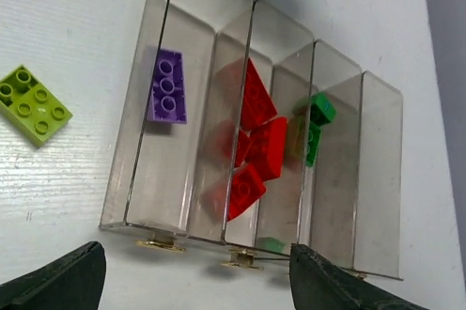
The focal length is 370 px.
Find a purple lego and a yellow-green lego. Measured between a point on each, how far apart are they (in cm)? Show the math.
Purple lego: pixel (166, 99), depth ≈ 31.2 cm
Yellow-green lego: pixel (29, 105), depth ≈ 25.4 cm
Gap across the image ≈ 9.1 cm
Depth gap = 31.2 - 25.4 = 5.8 cm
Straight-line distance = √(gap across the image² + depth gap²) = √(9.1² + 5.8²) = 10.8 cm
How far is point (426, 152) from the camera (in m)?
0.584
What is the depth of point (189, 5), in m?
0.351
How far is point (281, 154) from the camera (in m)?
0.361
